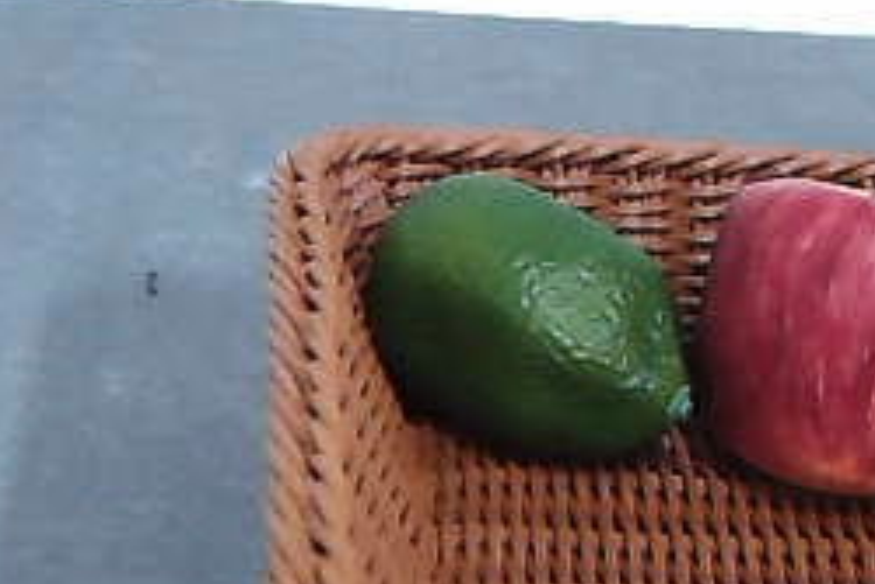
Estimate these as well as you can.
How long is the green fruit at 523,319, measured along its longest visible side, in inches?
3.2 inches

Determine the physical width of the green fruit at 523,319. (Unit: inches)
2.2 inches

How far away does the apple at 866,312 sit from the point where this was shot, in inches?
13.2 inches

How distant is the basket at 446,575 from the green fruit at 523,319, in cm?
6.0 centimetres

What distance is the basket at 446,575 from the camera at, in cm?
33.5 centimetres

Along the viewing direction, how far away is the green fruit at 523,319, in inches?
13.8 inches

